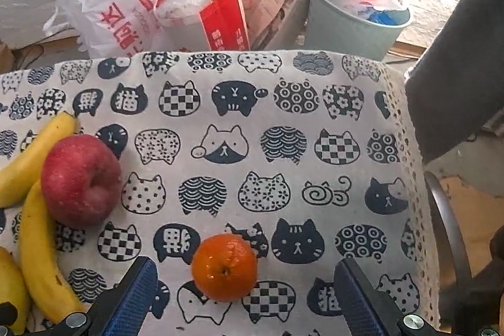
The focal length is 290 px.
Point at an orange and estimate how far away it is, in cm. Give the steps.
Location: (225, 263)
Edge pixels: (224, 233), (224, 301)
Span in the image = 301 - 233 = 68 px
Actual span ≈ 4.7 cm
Depth = focal length · actual span / span in the image = 290 · 4.7 / 68 = 20.0 cm
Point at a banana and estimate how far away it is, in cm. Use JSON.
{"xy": [54, 297], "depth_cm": 18.1}
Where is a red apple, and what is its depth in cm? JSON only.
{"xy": [81, 176], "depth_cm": 18.4}
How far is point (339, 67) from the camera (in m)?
0.264
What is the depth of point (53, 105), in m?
0.256
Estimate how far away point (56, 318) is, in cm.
17.8
